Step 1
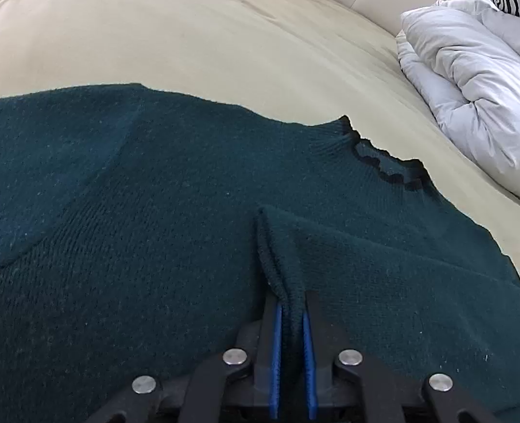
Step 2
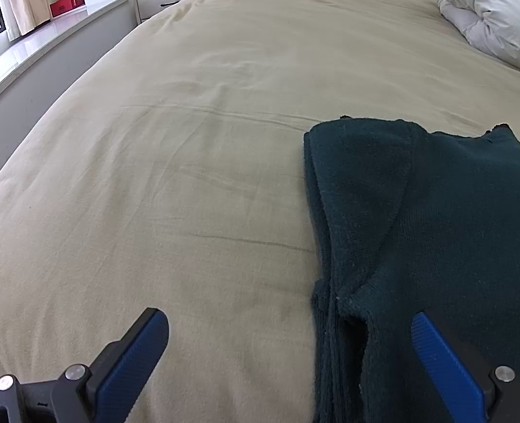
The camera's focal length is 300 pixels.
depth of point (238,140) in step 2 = 25.7 cm
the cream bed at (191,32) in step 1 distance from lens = 24.7 cm
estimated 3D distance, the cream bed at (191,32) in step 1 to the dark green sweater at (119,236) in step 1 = 23.5 cm
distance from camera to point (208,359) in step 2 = 15.0 cm
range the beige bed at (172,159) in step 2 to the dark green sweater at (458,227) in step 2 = 22.9 cm
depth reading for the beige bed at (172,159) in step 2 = 24.6 cm
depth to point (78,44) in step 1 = 16.9 cm
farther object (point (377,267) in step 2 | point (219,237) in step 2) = Point (219,237) in step 2
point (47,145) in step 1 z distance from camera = 10.8 cm
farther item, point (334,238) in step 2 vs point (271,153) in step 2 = Point (271,153) in step 2
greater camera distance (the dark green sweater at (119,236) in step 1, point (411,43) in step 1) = Point (411,43) in step 1
